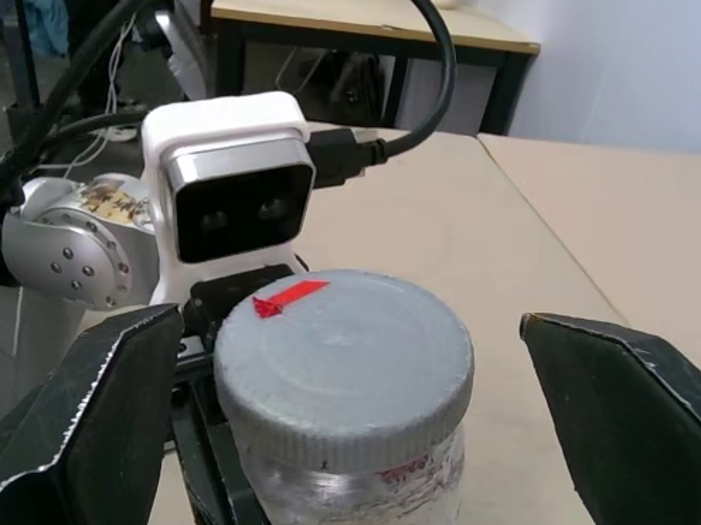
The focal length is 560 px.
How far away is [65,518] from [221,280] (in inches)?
5.50

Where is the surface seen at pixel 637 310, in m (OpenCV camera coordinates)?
(0.221, 0.037, 0.440)

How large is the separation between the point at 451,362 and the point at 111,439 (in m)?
0.06

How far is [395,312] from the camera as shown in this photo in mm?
110

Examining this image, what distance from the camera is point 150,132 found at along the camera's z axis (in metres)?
0.15

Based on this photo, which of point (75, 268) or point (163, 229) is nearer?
point (163, 229)

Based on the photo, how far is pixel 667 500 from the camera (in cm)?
7.0

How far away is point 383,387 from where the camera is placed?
0.10 meters

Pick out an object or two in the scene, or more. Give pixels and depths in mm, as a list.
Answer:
- lid (346, 364): 99 mm

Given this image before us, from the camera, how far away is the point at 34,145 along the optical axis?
18.4 centimetres

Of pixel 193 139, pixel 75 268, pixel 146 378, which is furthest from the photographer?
pixel 75 268

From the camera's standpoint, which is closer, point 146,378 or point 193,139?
point 146,378

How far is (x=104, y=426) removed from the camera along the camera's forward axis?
0.212ft

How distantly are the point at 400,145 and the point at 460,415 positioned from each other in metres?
0.13

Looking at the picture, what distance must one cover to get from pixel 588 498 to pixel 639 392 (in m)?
0.02

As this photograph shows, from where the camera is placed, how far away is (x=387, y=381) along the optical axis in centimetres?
9.6

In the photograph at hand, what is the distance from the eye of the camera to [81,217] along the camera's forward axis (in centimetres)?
24.1

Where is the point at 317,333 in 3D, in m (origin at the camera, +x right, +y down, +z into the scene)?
(-0.006, 0.013, 0.105)
